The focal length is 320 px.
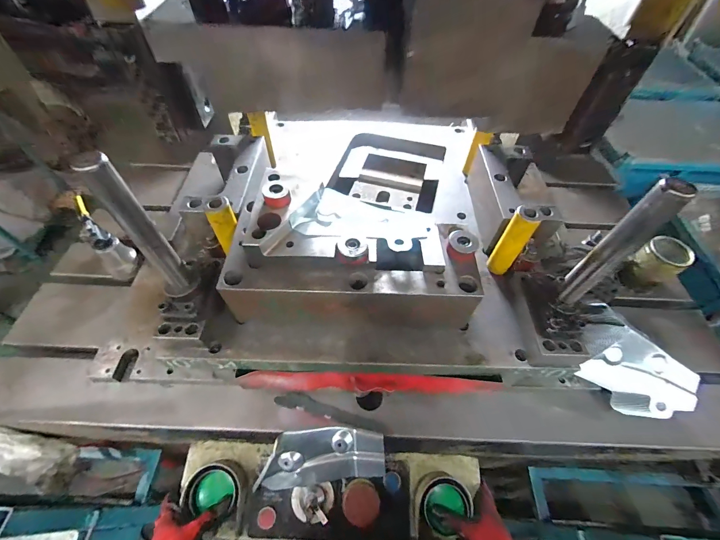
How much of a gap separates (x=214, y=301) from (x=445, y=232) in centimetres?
38.9

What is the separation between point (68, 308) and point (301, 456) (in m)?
0.602

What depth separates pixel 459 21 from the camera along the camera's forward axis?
183 mm

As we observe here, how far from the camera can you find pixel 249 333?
520 millimetres

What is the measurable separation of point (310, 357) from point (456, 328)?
0.804ft

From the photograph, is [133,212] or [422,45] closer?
[422,45]

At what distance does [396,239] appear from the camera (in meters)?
0.497

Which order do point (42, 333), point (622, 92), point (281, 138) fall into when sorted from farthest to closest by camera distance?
point (281, 138)
point (42, 333)
point (622, 92)

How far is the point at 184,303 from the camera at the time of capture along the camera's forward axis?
481mm

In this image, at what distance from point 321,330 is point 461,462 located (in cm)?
33.6

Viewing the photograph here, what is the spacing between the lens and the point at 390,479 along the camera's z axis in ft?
1.776

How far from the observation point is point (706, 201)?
1.737m

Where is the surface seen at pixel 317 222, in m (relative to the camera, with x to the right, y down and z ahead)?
(-0.065, -0.073, 0.493)

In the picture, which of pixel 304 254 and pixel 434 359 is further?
pixel 434 359

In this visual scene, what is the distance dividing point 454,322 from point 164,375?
533 mm

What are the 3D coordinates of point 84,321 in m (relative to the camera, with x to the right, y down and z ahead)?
(-0.599, 0.112, 0.696)

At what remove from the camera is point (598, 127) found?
1.551 ft

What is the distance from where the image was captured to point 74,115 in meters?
1.323

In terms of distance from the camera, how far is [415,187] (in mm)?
826

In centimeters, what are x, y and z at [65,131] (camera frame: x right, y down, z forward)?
(-117.6, -55.2, 127.5)

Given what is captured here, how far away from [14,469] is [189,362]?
1.577ft

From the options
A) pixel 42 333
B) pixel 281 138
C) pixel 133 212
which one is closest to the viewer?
pixel 133 212
